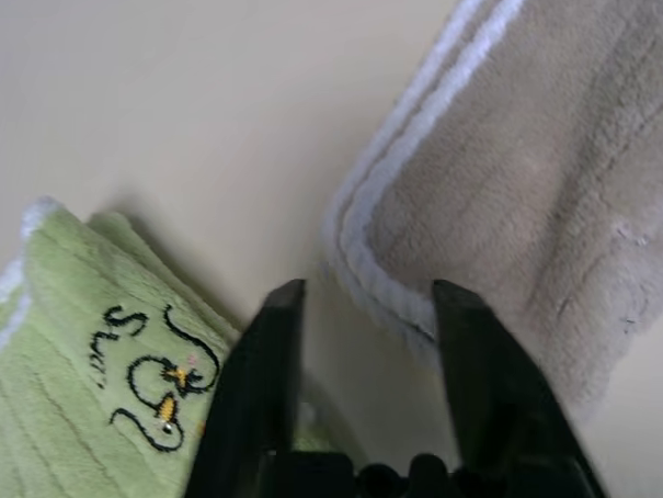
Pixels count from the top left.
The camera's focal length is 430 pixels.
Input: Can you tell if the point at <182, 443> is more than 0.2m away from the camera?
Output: No.
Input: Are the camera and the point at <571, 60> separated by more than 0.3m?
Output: No.
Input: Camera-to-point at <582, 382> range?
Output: Approx. 0.148m.
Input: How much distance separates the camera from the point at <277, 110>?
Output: Approx. 0.184m.
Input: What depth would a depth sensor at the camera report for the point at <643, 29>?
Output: Approx. 0.156m.
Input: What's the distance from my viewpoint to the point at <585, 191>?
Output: Approx. 0.151m.
